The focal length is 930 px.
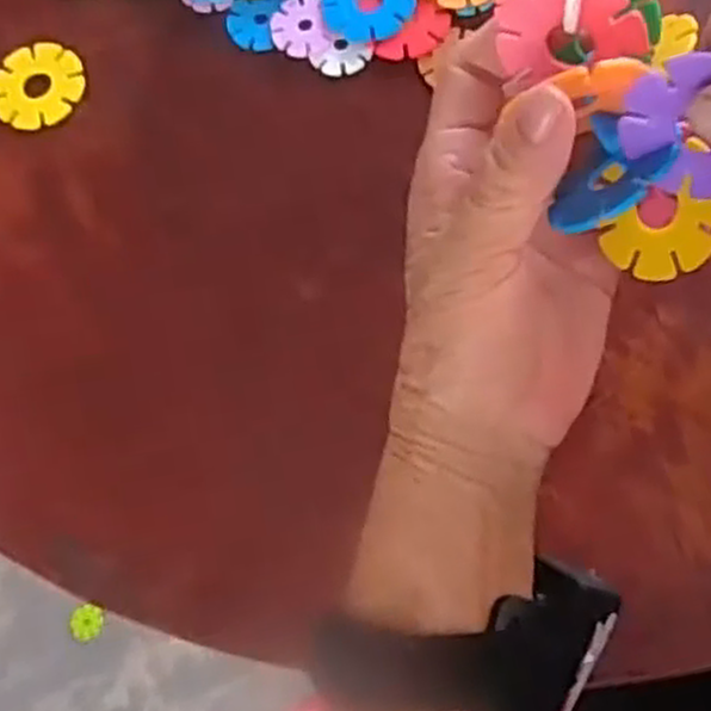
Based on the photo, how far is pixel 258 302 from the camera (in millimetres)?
410

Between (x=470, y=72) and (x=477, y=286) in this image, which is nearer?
(x=477, y=286)

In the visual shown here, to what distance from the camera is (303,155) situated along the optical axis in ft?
1.385

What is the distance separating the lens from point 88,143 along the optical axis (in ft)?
1.454

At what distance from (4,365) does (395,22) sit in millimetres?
226

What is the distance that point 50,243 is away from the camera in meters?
0.429

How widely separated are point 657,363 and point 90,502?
0.236m

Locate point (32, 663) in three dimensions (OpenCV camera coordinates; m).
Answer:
(-0.293, 0.285, 0.938)

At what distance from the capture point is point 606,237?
0.279m

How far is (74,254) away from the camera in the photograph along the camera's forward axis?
16.82 inches

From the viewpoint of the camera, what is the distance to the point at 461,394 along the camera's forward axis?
0.858 ft

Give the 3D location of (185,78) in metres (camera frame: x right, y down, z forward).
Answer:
(-0.077, -0.129, 0.442)

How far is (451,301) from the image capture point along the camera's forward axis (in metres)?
0.251

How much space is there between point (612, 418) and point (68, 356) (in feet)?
0.751

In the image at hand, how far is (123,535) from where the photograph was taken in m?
0.392

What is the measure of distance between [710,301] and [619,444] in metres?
0.070

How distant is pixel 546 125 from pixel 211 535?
23.1 centimetres

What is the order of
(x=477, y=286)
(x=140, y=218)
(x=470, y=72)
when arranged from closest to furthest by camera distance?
(x=477, y=286)
(x=470, y=72)
(x=140, y=218)

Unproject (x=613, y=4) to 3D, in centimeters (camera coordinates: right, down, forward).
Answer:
(7.2, -9.8, 24.7)

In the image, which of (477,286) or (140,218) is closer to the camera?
(477,286)

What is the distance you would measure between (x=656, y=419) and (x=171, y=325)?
20.7cm

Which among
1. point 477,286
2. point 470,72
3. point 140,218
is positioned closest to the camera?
point 477,286
